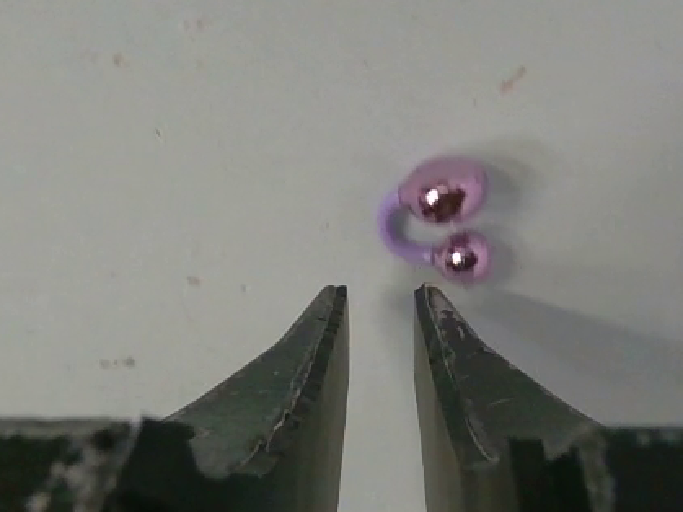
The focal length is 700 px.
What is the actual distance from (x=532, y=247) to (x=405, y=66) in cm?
5.4

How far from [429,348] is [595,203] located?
74 mm

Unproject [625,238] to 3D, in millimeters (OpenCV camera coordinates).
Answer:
(70, -4, 170)

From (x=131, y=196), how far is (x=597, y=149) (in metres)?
0.107

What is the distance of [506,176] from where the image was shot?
0.161 m

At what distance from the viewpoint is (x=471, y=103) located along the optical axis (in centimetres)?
15.4

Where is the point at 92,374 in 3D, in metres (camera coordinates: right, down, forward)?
(-0.057, 0.027, 0.166)

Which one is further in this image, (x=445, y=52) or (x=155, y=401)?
(x=155, y=401)

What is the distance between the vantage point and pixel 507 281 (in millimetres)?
170

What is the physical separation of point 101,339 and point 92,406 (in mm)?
17

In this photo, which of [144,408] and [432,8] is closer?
[432,8]

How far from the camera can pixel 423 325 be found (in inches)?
4.85

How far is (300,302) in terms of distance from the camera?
16.6 centimetres

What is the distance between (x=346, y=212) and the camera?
0.160m

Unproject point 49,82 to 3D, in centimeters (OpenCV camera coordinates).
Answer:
(-5.9, -3.5, 14.4)

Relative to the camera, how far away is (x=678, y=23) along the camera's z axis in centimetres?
15.3

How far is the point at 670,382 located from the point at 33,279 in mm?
161

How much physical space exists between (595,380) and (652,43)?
87 millimetres

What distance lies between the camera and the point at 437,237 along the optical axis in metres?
0.164

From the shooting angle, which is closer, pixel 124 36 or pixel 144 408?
pixel 124 36

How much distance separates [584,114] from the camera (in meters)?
0.158
